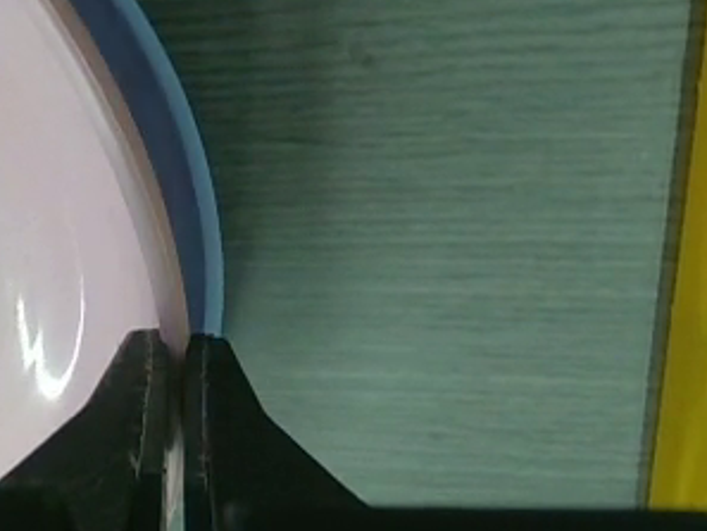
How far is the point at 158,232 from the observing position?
13.4 cm

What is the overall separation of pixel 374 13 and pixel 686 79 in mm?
58

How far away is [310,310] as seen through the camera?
205mm

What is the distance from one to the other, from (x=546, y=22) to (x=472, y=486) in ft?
0.334

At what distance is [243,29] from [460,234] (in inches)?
2.37

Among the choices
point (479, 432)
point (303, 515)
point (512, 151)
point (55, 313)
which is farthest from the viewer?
point (479, 432)

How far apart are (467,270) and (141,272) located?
8.1cm

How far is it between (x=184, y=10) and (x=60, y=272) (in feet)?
0.204

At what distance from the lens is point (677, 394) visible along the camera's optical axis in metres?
0.197

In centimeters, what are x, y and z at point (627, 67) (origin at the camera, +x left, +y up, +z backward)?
(-5.0, 3.7, -18.2)

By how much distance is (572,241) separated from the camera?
194mm

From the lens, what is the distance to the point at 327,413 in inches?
8.40

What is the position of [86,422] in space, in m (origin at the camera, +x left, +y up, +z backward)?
(0.030, -0.018, -0.102)

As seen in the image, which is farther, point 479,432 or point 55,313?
point 479,432

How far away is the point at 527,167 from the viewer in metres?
0.190

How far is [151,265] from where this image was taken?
13.5 centimetres

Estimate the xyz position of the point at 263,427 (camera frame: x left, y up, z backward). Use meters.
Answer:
(0.010, -0.018, -0.104)

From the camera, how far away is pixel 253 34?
0.185 metres

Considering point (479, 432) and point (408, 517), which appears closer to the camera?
point (408, 517)

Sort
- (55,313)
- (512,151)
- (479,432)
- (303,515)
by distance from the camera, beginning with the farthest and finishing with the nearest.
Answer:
(479,432)
(512,151)
(55,313)
(303,515)

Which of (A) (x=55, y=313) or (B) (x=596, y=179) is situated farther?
(B) (x=596, y=179)

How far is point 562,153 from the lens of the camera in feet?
0.618

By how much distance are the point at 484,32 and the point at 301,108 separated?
0.038m
